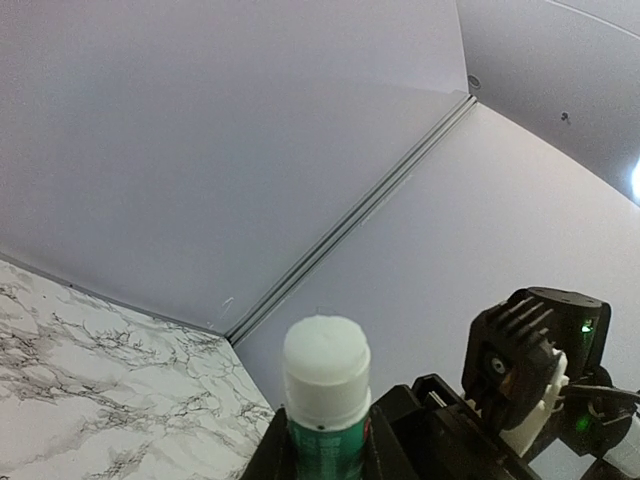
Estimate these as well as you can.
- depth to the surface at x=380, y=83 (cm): 64.2
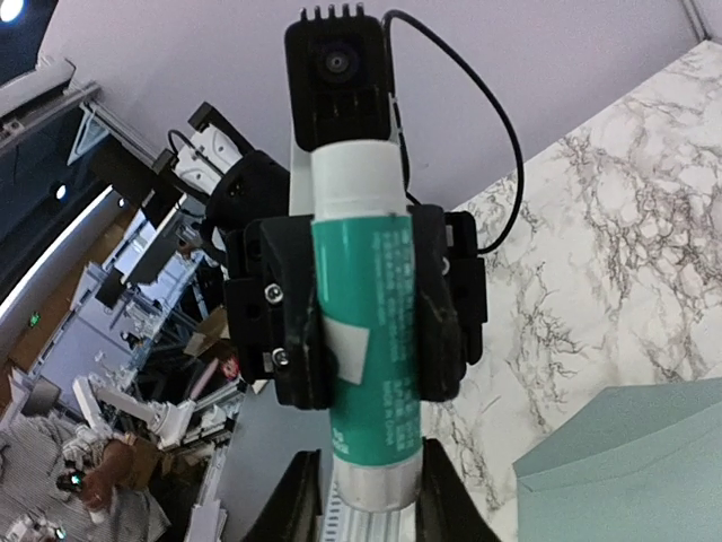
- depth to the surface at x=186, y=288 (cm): 353.0
